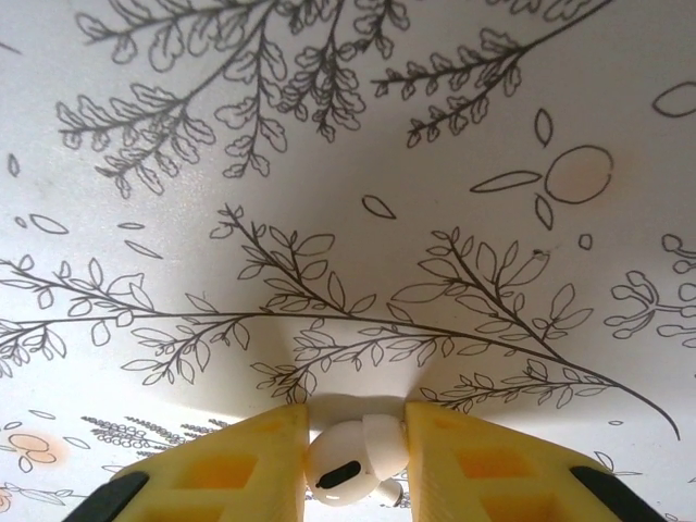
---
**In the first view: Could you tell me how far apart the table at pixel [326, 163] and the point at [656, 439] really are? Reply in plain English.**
A string stretched from the table at pixel [326, 163] to the point at [656, 439] would measure 3.9 inches.

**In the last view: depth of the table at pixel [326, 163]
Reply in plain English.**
The depth of the table at pixel [326, 163] is 2.3 inches.

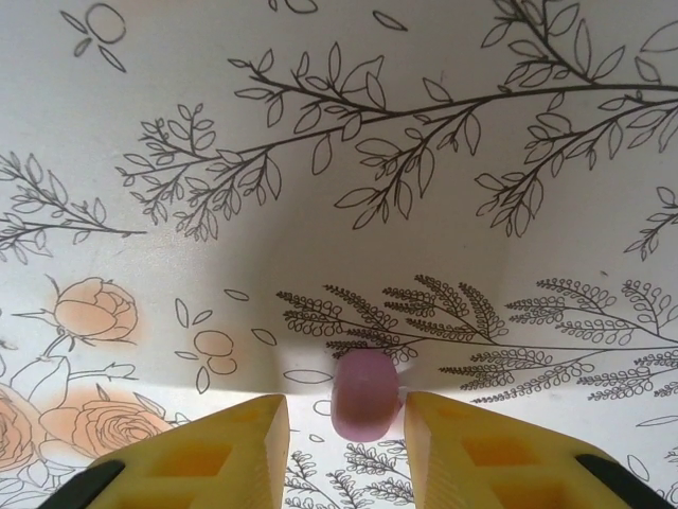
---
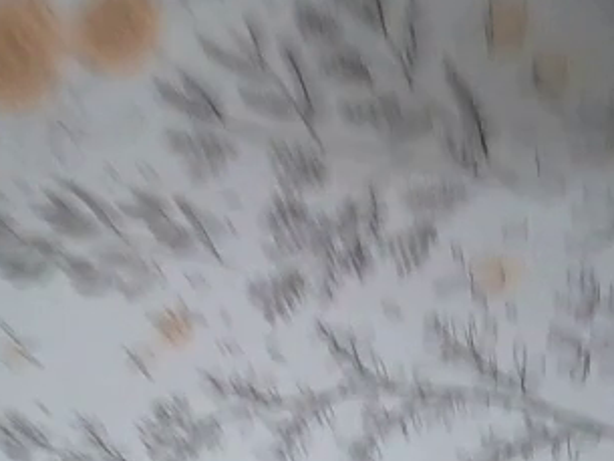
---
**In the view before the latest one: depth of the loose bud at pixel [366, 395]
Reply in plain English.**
Relative to the camera, the loose bud at pixel [366, 395] sits at a depth of 3.5 inches.

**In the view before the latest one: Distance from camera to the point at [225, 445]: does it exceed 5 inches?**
No

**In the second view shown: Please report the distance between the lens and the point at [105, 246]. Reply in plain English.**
The point at [105, 246] lies at roughly 3.2 inches from the camera.

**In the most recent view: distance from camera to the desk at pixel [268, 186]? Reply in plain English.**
Seen from the camera, the desk at pixel [268, 186] lies at a depth of 9.3 inches.

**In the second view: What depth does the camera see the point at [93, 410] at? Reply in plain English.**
The estimated depth of the point at [93, 410] from the camera is 4.1 inches.

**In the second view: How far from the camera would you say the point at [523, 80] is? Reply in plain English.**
From the lens, the point at [523, 80] is about 2.7 inches away.

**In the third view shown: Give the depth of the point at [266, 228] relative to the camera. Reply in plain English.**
The range from the camera to the point at [266, 228] is 9.3 inches.

